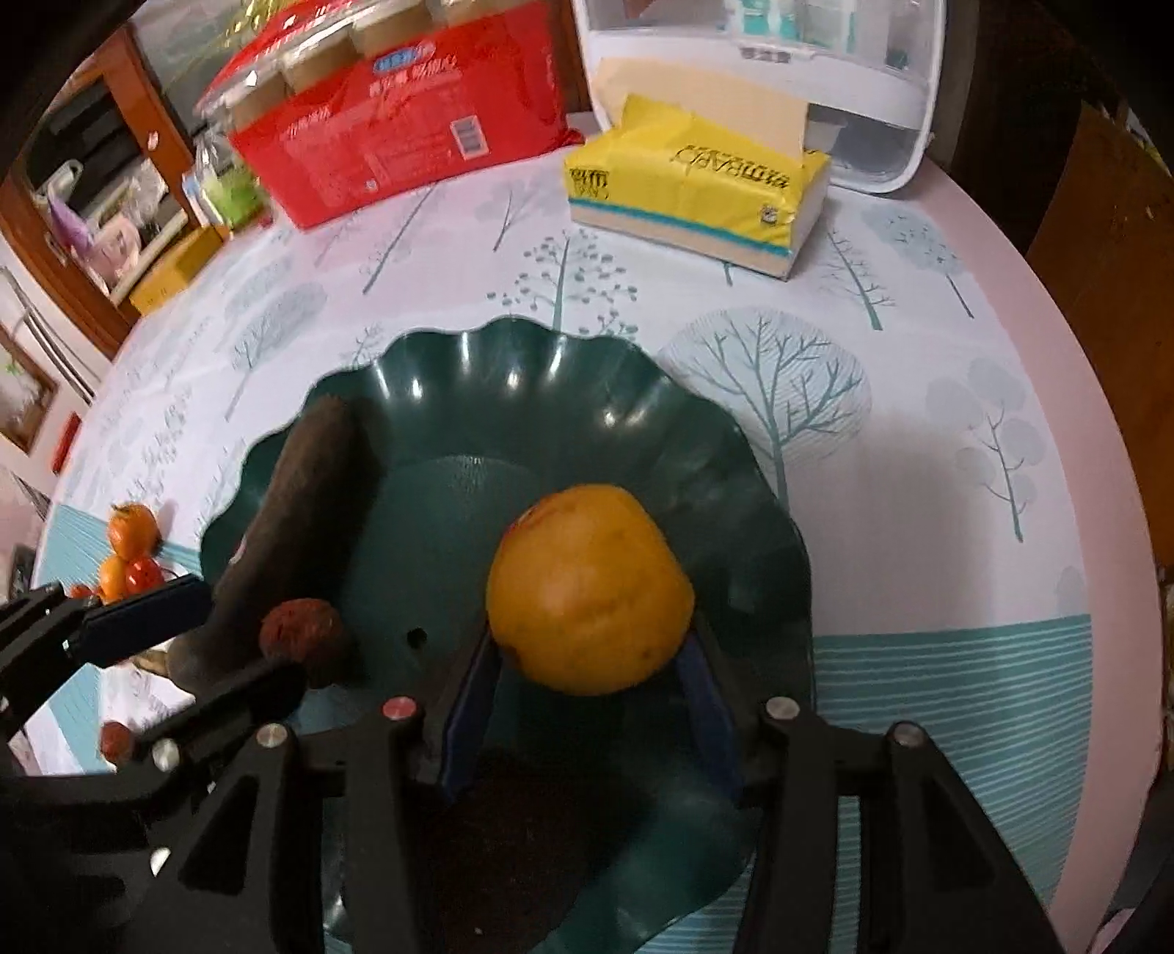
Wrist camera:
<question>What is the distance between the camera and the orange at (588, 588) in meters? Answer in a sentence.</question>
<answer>The orange at (588, 588) appears at a camera distance of 0.088 m.</answer>
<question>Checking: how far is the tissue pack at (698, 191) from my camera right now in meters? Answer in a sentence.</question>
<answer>The distance between the camera and the tissue pack at (698, 191) comes out to 0.173 m.</answer>
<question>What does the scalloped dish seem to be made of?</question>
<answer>It seems to be made of glossy plastic.</answer>
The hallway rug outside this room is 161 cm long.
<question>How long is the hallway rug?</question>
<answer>The hallway rug is 161 cm long.</answer>
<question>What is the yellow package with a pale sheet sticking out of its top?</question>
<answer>A pack of tissues</answer>
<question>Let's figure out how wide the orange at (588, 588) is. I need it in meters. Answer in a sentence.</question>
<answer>The width across the orange at (588, 588) works out to 0.044 m.</answer>
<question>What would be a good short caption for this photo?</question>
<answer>Gripper holding a round fruit</answer>
